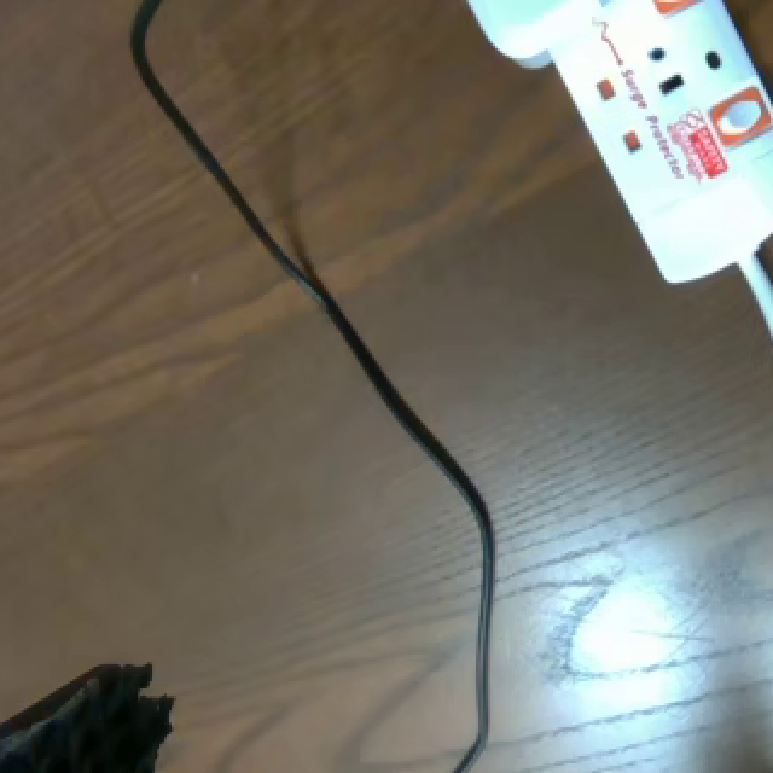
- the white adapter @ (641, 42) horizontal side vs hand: right
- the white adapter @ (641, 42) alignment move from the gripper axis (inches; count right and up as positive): [1.9, 3.0]
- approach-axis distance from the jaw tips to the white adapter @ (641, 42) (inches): 10.0
